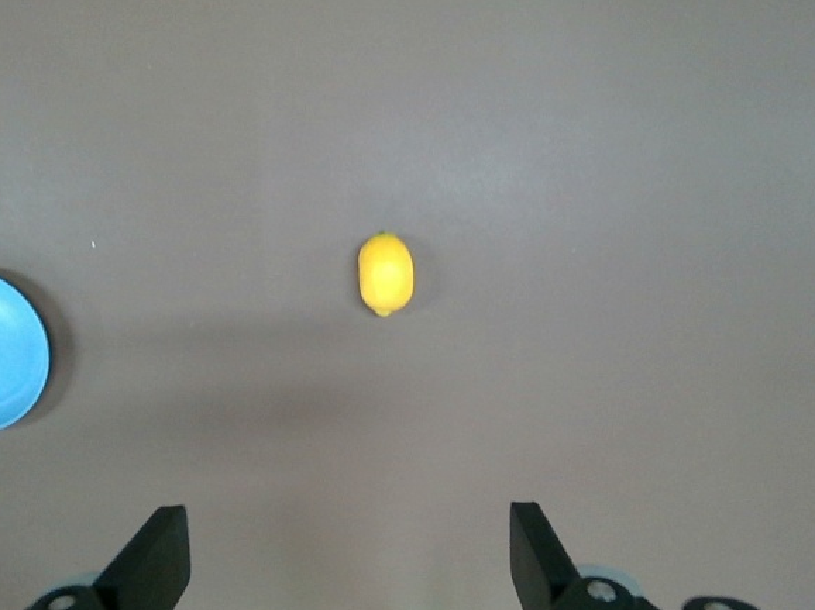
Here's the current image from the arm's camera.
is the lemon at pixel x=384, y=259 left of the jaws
no
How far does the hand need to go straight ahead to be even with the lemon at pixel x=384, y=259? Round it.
It's 43 centimetres.
